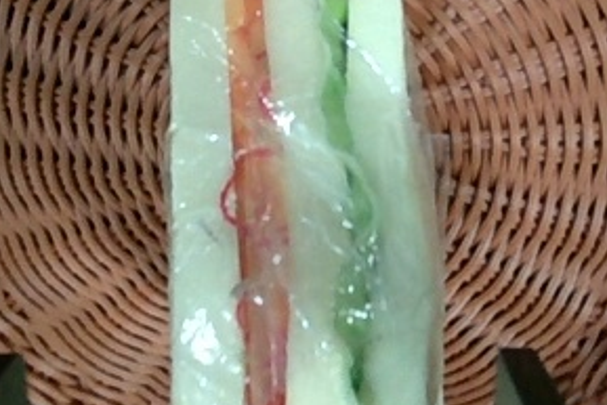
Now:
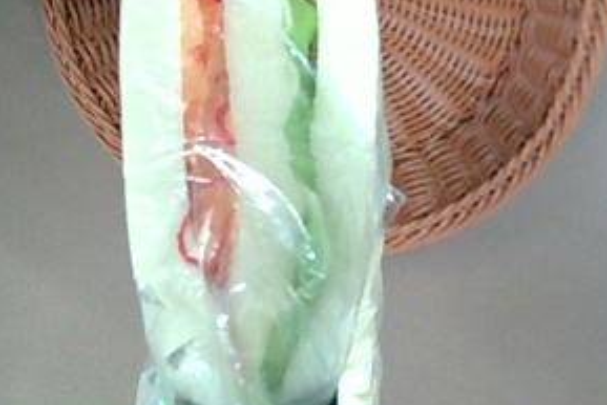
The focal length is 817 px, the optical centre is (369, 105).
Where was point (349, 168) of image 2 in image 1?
moved
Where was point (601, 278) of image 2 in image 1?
out of view
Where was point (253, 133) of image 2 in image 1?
moved
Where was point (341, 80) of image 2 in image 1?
moved
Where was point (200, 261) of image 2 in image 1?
moved
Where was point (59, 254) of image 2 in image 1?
out of view
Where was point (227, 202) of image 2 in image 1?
moved
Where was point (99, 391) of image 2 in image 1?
out of view
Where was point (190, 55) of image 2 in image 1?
moved
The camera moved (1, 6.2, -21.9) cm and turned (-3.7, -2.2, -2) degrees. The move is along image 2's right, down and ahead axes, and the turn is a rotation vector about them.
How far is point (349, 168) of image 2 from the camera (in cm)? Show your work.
In image 1: it moved, so can't triangulate
Depth by eye ≈ 13.2 cm
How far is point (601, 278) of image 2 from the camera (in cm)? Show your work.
In image 1: out of view, so can't triangulate
Depth by eye ≈ 50.6 cm
